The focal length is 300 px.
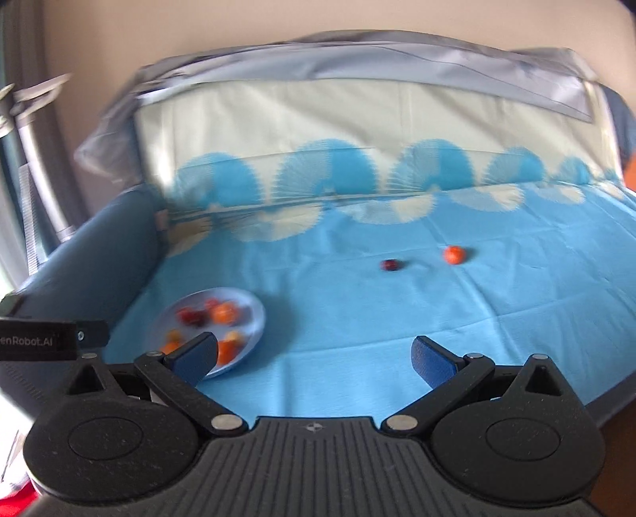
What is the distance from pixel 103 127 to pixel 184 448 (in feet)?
2.968

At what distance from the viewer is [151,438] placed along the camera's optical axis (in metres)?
0.047

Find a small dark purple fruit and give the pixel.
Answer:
(390, 265)

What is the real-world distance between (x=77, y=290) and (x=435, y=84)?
0.942m

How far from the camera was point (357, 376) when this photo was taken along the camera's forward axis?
364mm

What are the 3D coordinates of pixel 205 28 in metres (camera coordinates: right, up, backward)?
(-0.342, 0.734, -0.653)

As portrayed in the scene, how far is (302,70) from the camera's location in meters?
0.620

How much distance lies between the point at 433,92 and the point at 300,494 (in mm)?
861

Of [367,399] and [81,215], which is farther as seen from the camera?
[81,215]

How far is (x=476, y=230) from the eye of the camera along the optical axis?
0.600 m

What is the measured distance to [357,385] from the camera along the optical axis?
1.159 feet

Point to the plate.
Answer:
(258, 318)

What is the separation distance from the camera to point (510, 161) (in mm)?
725

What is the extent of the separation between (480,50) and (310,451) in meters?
1.033

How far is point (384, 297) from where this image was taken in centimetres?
48.2

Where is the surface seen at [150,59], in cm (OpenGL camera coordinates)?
(-53.7, 67.3, -68.2)

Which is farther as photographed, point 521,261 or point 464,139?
point 464,139

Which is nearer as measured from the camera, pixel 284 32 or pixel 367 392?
pixel 367 392

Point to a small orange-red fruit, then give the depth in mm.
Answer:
(454,255), 518 mm

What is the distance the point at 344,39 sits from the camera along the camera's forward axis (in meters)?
0.658
